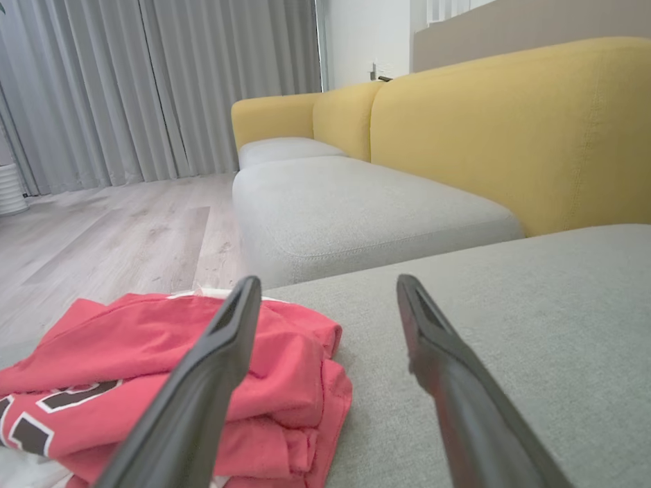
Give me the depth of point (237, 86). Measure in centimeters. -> 332.0 centimeters
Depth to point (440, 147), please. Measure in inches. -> 42.2 inches
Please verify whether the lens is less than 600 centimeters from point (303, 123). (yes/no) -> yes
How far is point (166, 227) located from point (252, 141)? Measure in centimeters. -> 116.5 centimeters
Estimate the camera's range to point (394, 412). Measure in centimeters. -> 22.0 centimeters
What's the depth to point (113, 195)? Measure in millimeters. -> 2903 millimeters
